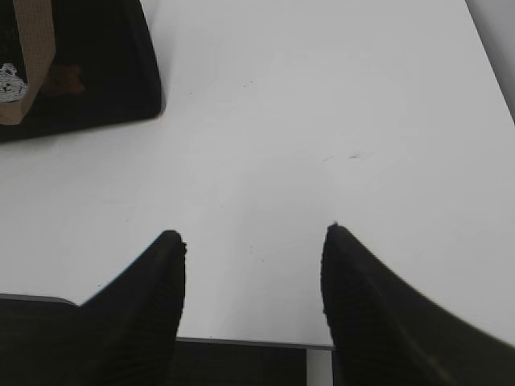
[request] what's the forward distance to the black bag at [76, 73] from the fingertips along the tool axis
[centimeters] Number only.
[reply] 25.8
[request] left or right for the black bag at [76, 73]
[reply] left
